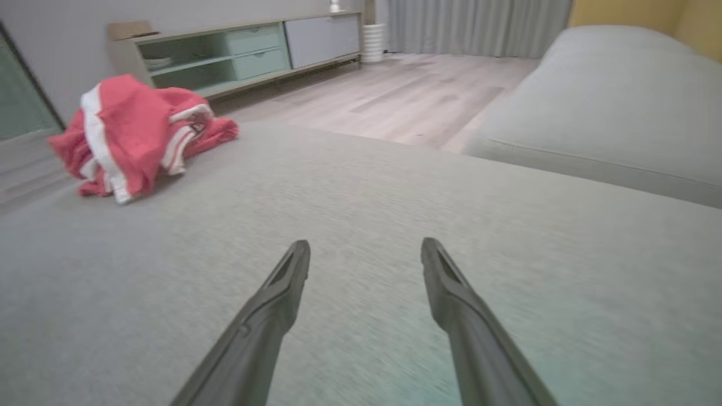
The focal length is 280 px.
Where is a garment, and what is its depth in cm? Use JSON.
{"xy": [130, 130], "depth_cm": 29.6}
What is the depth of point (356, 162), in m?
0.32
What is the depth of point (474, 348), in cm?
6.6
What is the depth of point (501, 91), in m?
1.88
